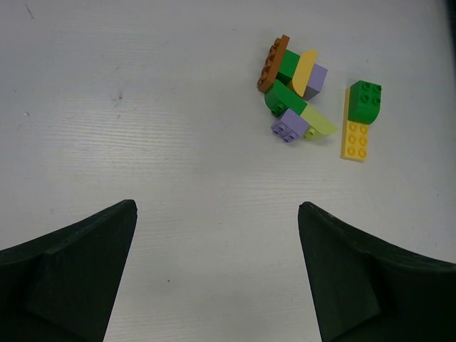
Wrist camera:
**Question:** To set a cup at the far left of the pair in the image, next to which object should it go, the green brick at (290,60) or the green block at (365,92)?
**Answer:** The green brick

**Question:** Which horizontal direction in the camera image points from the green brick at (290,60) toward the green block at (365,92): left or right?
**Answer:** Right

